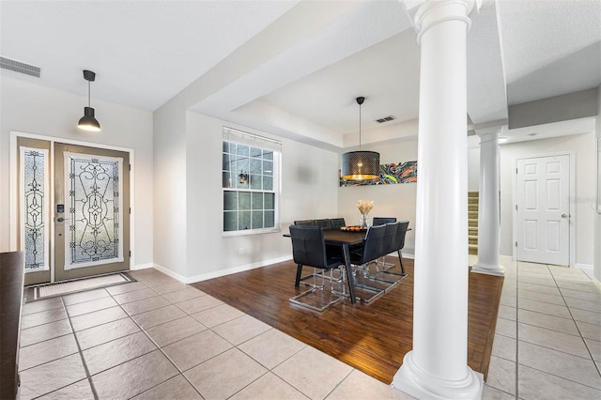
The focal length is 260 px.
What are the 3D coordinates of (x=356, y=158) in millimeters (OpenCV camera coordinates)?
(868, -649, 4102)

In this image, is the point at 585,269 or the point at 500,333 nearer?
the point at 500,333

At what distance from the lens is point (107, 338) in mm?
2268

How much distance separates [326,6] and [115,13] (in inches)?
72.2

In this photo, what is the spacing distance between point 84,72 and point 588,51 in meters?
5.58

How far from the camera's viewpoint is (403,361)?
1.84 m

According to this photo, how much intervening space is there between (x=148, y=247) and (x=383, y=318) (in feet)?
13.1

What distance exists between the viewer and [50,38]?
2.58 metres

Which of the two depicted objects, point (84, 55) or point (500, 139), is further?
point (500, 139)

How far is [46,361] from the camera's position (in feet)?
6.33

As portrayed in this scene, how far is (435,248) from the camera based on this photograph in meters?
1.53

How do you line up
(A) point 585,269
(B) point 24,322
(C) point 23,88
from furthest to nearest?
(A) point 585,269 → (C) point 23,88 → (B) point 24,322

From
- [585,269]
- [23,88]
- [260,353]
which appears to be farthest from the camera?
[585,269]

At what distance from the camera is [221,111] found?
381cm

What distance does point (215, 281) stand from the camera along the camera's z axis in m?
3.88

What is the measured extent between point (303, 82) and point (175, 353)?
3.36m

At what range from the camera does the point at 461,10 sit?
1532 mm

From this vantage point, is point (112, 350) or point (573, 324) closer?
point (112, 350)

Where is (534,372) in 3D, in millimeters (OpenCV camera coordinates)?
(1619, 1191, 1825)

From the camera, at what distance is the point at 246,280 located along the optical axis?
3.94 metres

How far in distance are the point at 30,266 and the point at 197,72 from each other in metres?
3.43

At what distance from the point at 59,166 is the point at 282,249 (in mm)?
3699

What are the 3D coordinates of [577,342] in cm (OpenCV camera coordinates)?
(231, 119, 221)
